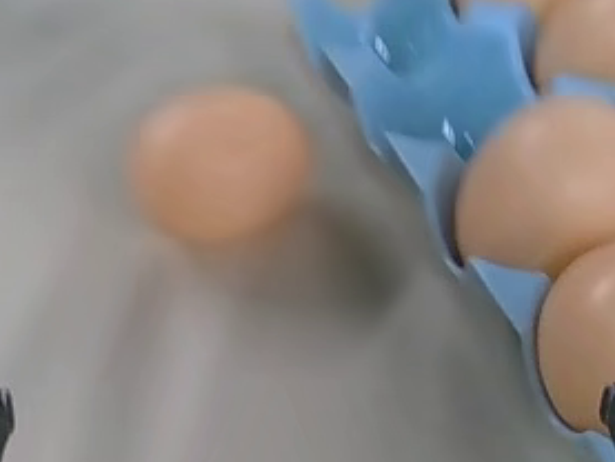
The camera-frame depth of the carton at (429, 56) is 28 cm.
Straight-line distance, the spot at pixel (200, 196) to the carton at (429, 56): 9 cm.
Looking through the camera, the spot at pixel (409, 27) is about 28 cm away.
